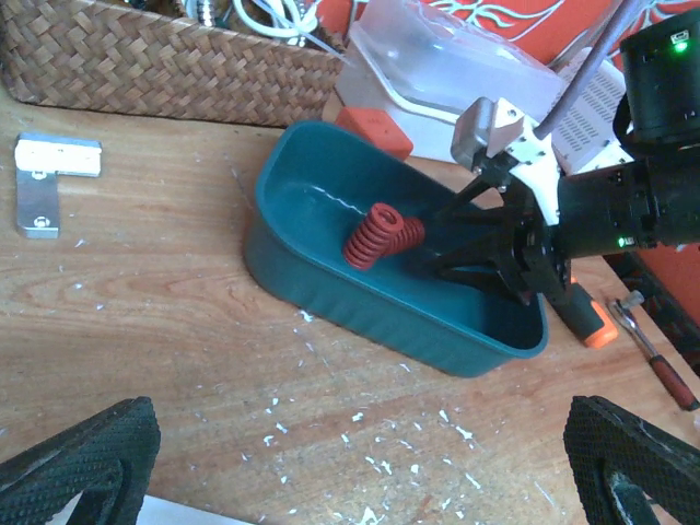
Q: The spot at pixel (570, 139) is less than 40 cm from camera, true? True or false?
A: false
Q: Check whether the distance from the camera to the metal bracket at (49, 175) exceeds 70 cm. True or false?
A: false
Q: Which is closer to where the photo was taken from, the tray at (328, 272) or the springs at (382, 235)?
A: tray
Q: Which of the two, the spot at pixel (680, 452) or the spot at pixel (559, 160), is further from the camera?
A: spot at pixel (559, 160)
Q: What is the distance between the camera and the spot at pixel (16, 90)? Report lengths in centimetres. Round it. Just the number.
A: 29
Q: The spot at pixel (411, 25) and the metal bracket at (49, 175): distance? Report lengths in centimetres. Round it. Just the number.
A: 37
